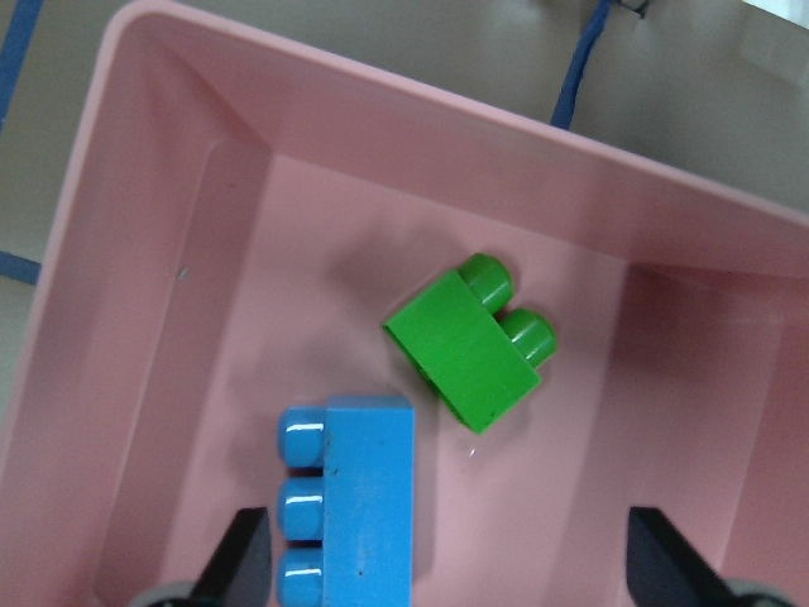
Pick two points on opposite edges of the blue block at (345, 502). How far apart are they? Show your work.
Real size ≈ 5.8 cm
Endpoints: (278, 501), (412, 503)
Apparent size = sqrt((412 - 278)^2 + (503 - 501)^2) = 134 px
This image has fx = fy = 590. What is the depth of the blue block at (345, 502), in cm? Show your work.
Distance from the camera = focal length * real size / apparent size = 590 * 5.8 / 134 = 25.5 cm
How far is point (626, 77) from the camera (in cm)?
29.9
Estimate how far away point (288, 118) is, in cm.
22.4
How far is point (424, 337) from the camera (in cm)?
25.2
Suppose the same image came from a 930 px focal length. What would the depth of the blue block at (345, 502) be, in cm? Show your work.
Distance from the camera = focal length * real size / apparent size = 930 * 5.8 / 134 = 40.3 cm
